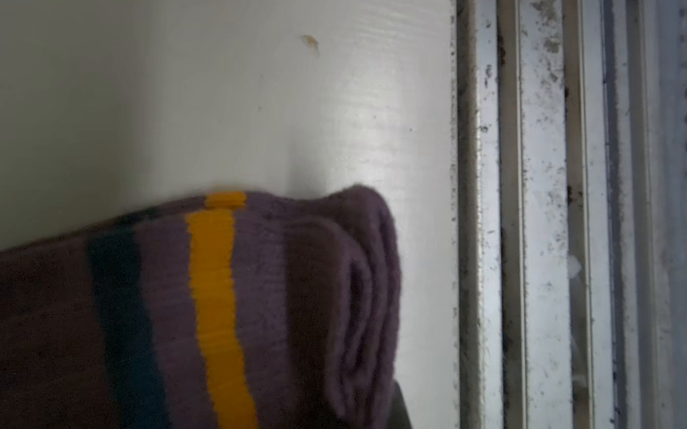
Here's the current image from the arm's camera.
### Depth check: which is nearer the camera, the spot at (503, 388) or the cuff at pixel (213, 301)? Use a full sentence.
For the spot at (503, 388) versus the cuff at pixel (213, 301), closer to the camera is the cuff at pixel (213, 301).

### How far away from the viewer does the spot at (239, 164) sit? Report lengths in centimetres. Use a full sentence.
In camera coordinates, the spot at (239, 164) has a depth of 9.7 cm.

### Can you tell how far the spot at (279, 29) is from the camera? Report lengths in centimetres. Use a full sentence.
Seen from the camera, the spot at (279, 29) lies at a depth of 10.0 cm.

### Quick one: depth of the spot at (498, 421)? Report lengths in centimetres. Use a full sentence.
From the lens, the spot at (498, 421) is about 11.4 cm away.

### Is the distance from the camera to the spot at (47, 406) greater than the distance to the spot at (665, 391)? True or false?
False

### What distance is the spot at (73, 353) from the camera at? Report lengths in centimetres. Use a full sentence.
The camera depth at the spot at (73, 353) is 7.9 cm.

